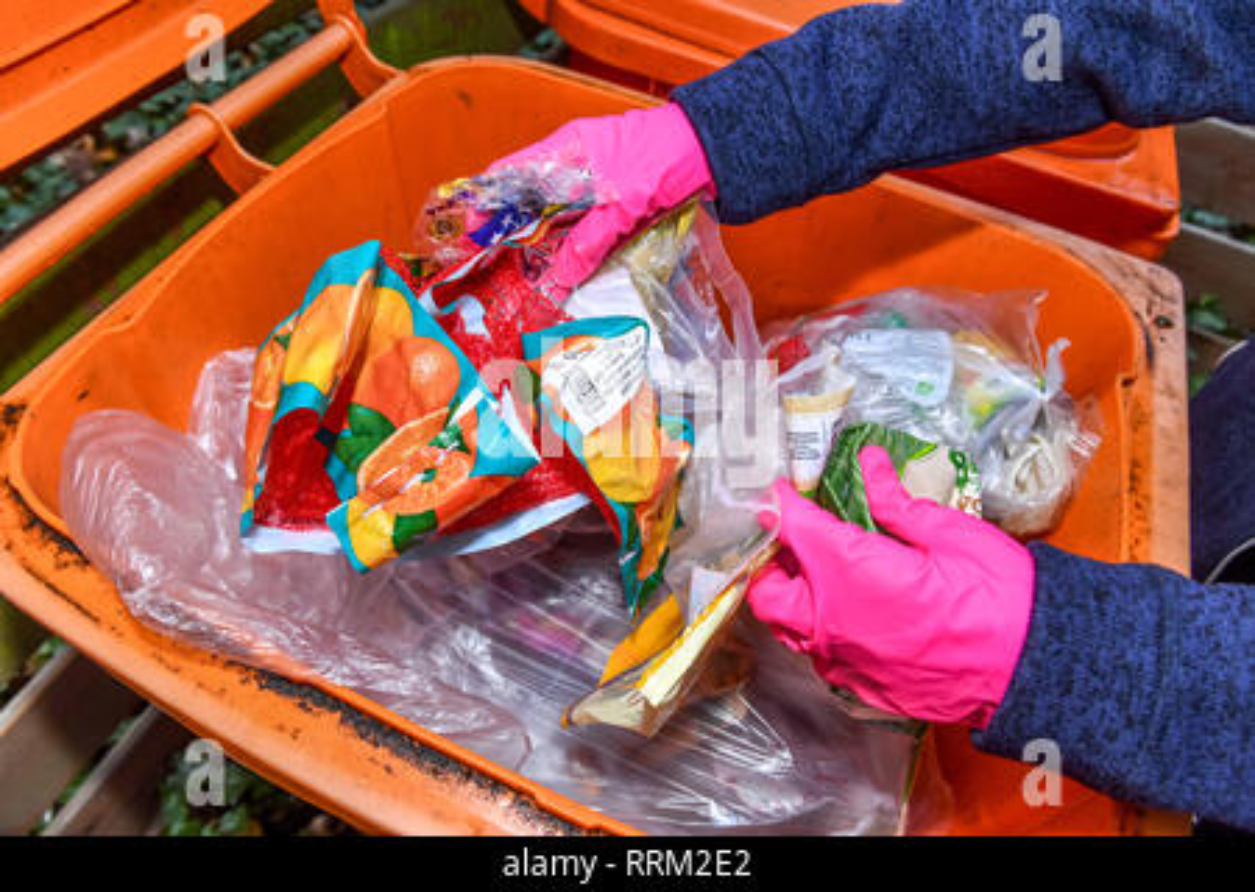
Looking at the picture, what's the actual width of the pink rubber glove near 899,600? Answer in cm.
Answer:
9.9
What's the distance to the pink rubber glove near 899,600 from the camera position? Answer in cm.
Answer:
54.5
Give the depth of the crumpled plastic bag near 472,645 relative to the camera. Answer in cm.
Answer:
72.4
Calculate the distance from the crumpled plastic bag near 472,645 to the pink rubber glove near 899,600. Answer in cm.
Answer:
29.3
